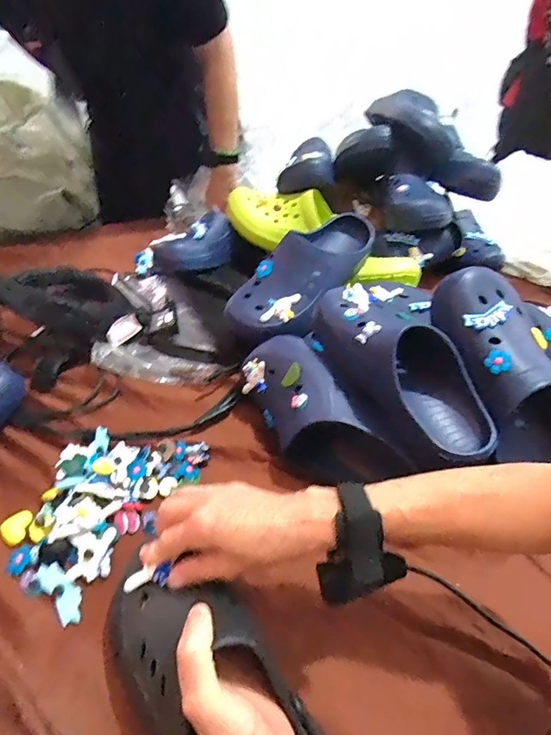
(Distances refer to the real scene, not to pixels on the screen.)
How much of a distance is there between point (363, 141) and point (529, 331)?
53.1 centimetres

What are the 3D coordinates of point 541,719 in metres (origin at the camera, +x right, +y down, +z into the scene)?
(0.221, 0.293, 0.351)

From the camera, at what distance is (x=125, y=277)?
0.808 meters

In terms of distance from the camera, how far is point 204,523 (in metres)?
0.331

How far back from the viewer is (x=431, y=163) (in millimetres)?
798

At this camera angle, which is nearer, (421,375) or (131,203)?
(421,375)

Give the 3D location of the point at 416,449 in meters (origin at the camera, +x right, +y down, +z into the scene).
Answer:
(0.148, 0.086, 0.443)

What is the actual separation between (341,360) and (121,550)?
31.4 centimetres

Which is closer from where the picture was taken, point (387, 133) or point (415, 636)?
point (415, 636)

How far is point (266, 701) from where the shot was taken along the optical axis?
0.985ft

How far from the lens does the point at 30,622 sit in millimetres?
382

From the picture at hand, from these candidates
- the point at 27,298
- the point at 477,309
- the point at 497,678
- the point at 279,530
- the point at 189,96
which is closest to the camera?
the point at 279,530

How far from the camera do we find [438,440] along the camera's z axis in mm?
417

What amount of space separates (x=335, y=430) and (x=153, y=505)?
0.721ft

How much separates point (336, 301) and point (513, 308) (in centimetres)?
19.9

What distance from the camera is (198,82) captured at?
872 millimetres

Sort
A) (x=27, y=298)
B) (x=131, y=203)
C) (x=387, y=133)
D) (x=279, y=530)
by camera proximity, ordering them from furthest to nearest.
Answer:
(x=131, y=203), (x=387, y=133), (x=27, y=298), (x=279, y=530)

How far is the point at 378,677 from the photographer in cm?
37.0

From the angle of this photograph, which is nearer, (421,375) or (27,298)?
(421,375)

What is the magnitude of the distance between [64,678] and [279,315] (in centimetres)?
45.2

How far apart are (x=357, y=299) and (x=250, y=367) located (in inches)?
6.39

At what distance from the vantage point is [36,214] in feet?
3.156

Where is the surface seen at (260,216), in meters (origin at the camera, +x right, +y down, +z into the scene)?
(-0.028, -0.279, 0.781)
